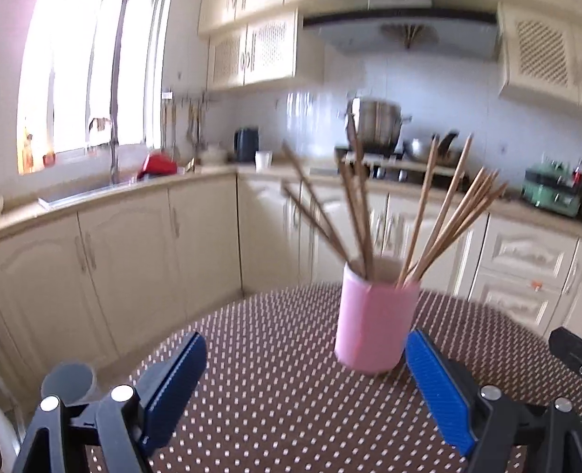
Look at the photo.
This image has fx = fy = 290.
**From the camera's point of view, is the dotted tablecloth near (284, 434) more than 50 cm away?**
No

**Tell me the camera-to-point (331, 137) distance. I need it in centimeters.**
173

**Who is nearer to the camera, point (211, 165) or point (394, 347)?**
point (394, 347)

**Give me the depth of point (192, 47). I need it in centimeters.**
159

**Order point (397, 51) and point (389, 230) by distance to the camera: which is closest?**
point (389, 230)

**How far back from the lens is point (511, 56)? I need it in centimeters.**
77

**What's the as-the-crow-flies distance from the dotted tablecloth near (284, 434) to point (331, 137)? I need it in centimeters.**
174

